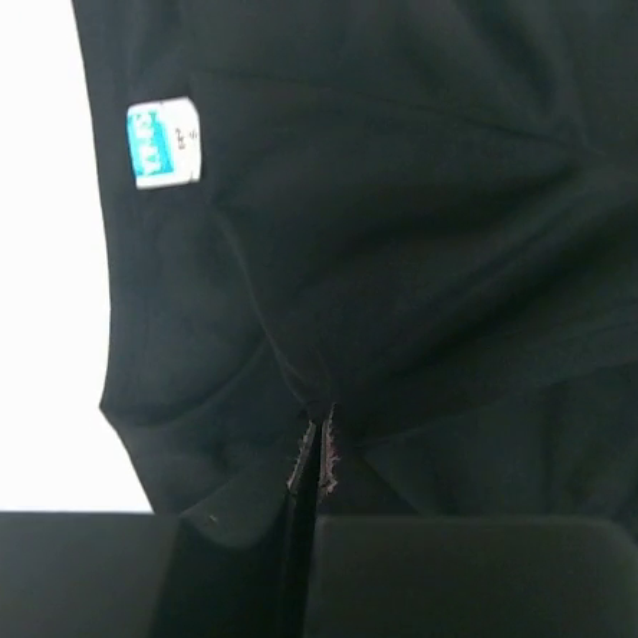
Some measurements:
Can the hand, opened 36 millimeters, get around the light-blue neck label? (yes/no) Yes.
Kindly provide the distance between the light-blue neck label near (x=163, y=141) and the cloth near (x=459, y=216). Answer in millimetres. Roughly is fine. 105
